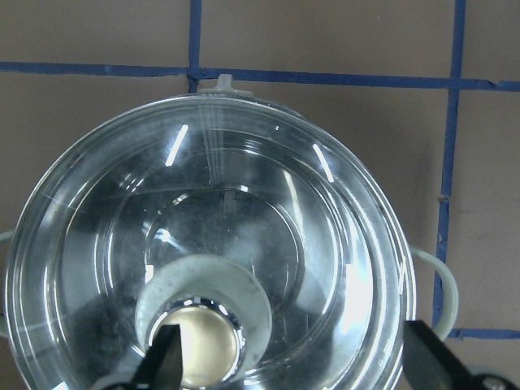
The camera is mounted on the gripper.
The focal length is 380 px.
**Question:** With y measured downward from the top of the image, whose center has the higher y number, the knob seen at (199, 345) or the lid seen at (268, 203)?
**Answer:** the knob

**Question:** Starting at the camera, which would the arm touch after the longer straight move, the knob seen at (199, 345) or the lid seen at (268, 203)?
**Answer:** the lid

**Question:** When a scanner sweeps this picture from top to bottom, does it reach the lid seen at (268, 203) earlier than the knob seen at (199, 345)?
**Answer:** yes

